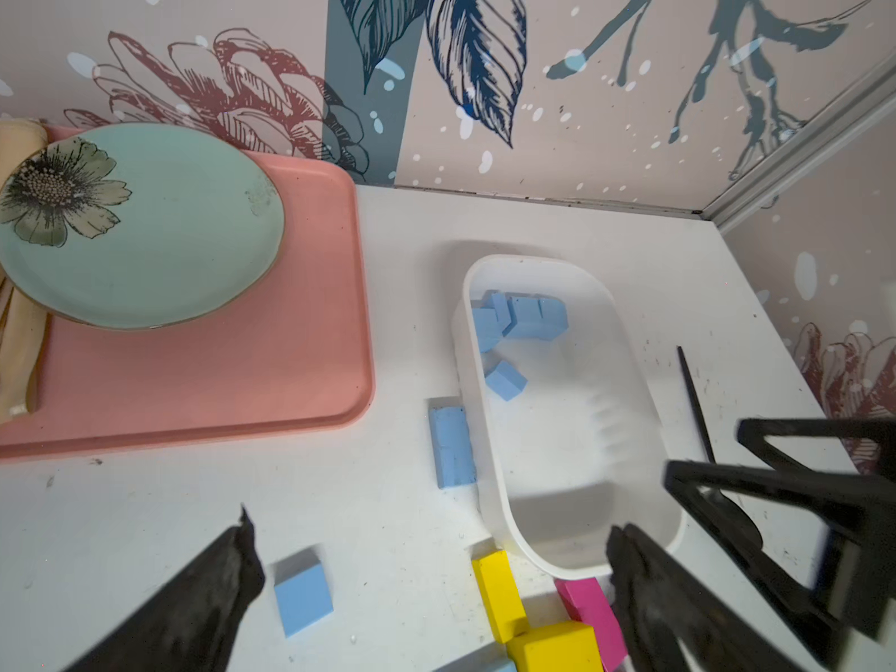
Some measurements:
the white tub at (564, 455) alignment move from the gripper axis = right: 5.0 in / down: 6.7 in
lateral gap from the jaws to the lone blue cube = left: 3.1 in
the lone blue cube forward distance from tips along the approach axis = 3.2 in
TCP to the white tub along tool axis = 8.0 in
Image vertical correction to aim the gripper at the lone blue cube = down
